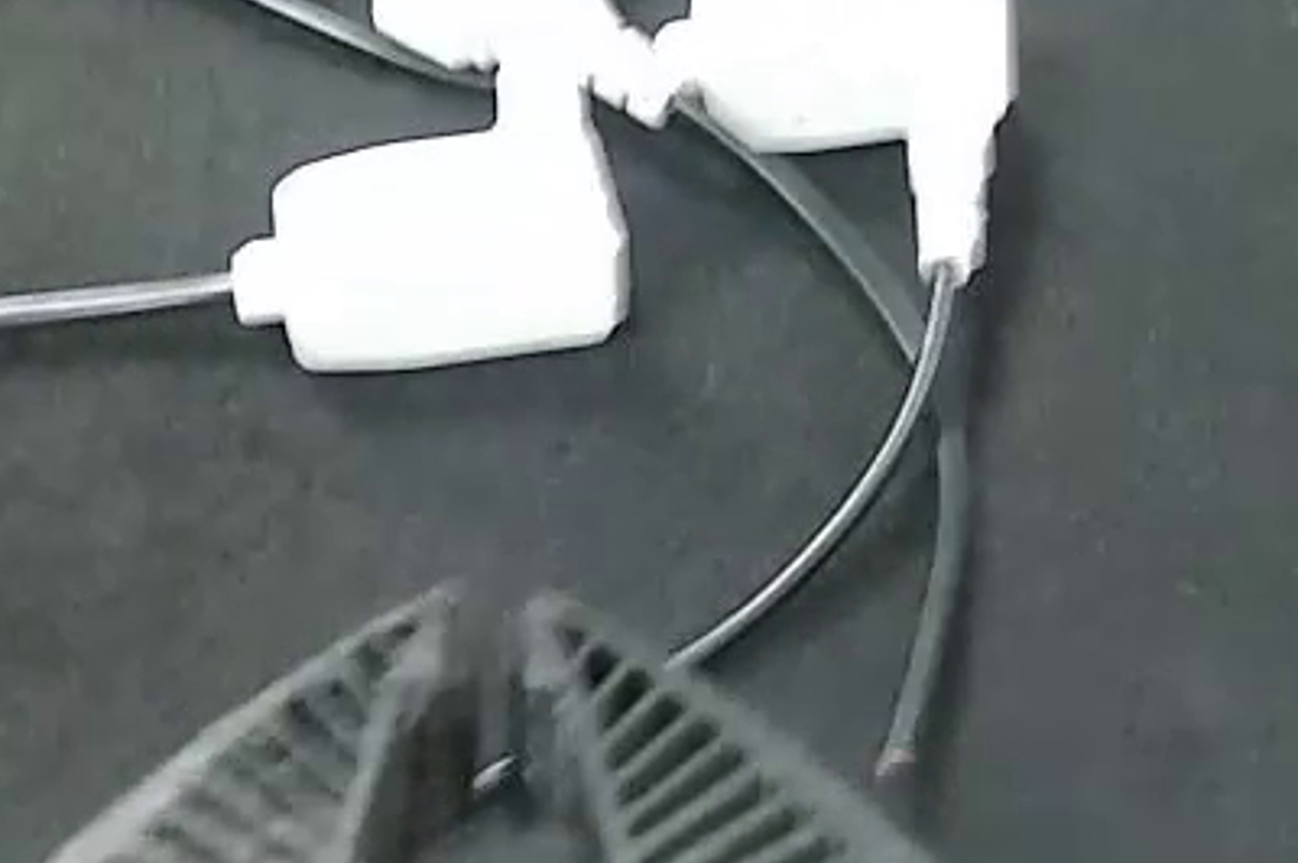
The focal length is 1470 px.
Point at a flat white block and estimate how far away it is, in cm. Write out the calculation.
Position in the image: (442, 254)
Endpoints: (237, 250), (619, 196)
Span in the image = sqrt((619 - 237)^2 + (250 - 196)^2) = 386 px
Actual span ≈ 5.6 cm
Distance = focal length * actual span / span in the image = 1470 * 5.6 / 386 = 21.3 cm
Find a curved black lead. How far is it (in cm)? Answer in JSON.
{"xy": [868, 468], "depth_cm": 19.8}
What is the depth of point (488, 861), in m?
0.176
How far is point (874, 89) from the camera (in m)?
0.225
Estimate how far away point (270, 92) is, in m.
0.240
